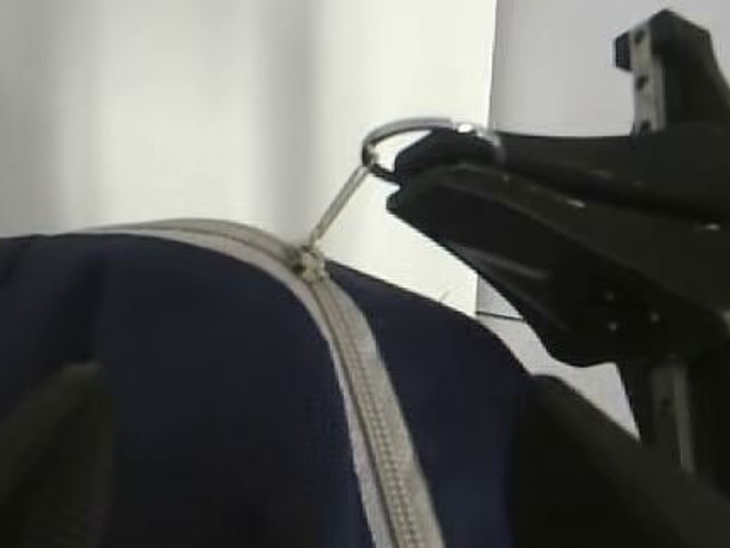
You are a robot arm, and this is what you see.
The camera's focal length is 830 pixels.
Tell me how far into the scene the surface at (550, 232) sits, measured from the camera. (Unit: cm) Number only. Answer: 12.8
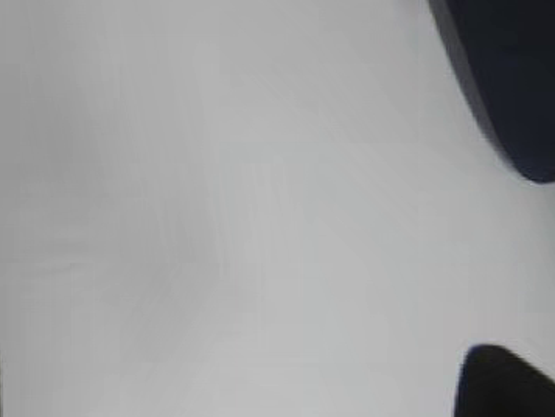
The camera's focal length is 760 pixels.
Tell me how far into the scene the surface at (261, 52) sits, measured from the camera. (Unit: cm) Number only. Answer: 39.9
